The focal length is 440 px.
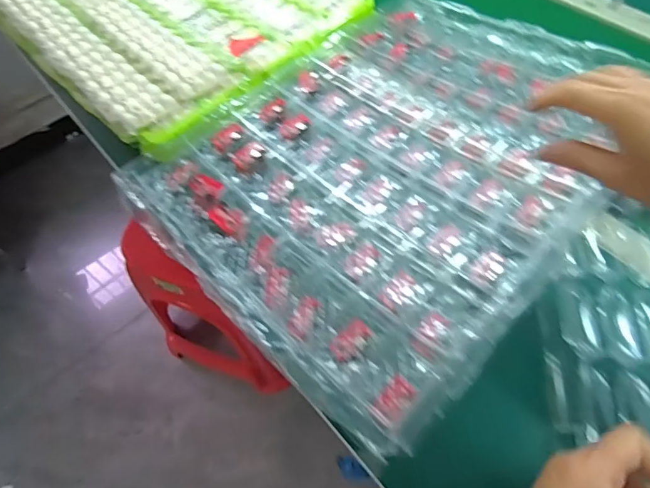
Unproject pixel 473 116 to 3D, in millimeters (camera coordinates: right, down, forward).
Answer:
(165, -142, 468)

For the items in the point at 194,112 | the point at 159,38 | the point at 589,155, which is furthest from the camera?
the point at 159,38

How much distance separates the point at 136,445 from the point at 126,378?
163 mm

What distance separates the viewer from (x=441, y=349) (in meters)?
0.333

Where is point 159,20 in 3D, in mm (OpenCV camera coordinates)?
(-236, -321, 616)

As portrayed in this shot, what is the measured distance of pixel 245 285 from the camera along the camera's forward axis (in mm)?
397

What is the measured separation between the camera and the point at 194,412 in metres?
1.094

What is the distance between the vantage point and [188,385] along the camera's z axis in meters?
1.117

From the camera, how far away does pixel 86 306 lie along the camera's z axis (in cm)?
141.5

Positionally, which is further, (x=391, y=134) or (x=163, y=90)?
(x=163, y=90)

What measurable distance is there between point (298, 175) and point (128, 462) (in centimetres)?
91.4

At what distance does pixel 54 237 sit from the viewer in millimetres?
1412

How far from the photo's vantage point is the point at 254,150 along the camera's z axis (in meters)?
0.480

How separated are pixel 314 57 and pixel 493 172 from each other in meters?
0.288

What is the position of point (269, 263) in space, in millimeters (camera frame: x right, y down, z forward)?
(-50, 17, 409)

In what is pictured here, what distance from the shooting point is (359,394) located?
33.4 cm

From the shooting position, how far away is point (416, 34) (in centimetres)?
57.0

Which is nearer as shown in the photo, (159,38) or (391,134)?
(391,134)

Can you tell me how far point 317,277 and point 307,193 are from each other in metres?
0.105

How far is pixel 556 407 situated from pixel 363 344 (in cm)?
15.7

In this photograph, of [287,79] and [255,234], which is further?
[287,79]

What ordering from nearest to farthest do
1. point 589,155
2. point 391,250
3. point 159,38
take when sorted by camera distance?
point 589,155 → point 391,250 → point 159,38

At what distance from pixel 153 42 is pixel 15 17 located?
225 mm
